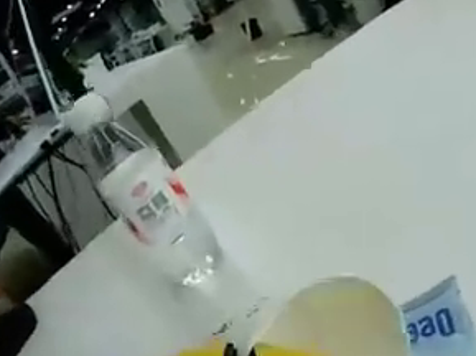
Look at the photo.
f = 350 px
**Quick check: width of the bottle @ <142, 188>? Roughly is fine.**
5 cm.

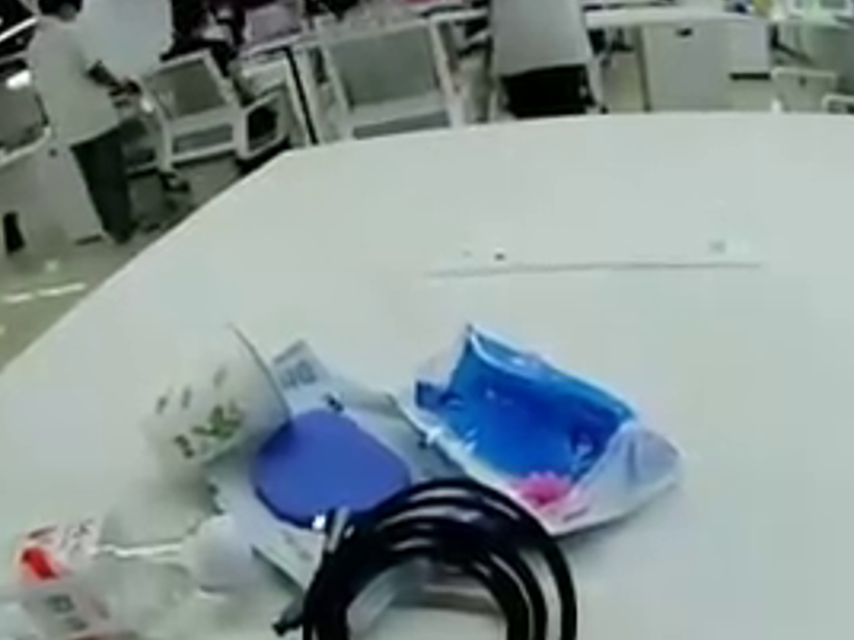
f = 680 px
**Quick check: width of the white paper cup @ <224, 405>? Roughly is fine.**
5 cm.

